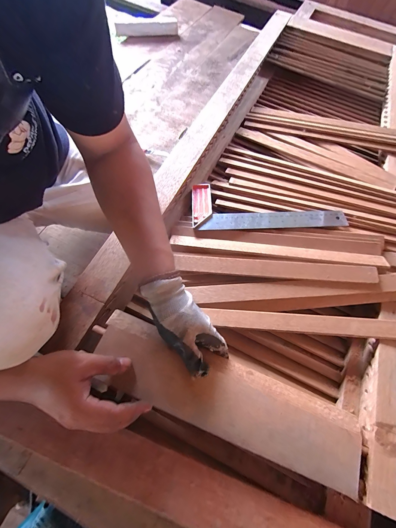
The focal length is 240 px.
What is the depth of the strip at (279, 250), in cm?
44.0
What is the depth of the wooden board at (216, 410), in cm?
32.6
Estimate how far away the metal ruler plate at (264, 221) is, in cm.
47.5
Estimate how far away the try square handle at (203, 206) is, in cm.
49.9
